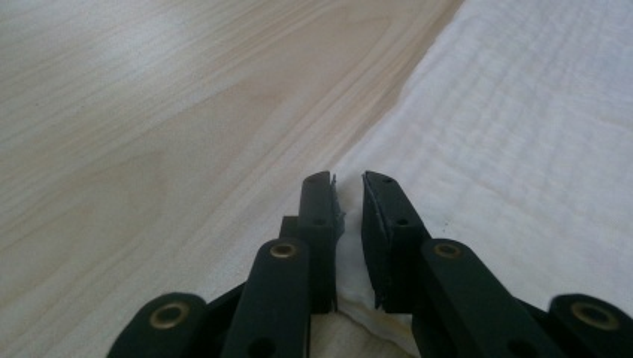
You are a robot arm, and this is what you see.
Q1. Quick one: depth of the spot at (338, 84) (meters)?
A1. approximately 0.149 meters

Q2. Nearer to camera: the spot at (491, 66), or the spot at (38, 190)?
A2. the spot at (38, 190)

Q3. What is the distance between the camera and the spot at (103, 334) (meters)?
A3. approximately 0.096 meters

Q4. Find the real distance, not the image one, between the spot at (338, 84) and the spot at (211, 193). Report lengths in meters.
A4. approximately 0.075 meters

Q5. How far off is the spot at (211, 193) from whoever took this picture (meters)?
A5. approximately 0.120 meters

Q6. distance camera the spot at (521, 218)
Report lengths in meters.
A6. approximately 0.123 meters

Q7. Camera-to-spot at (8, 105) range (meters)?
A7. approximately 0.130 meters

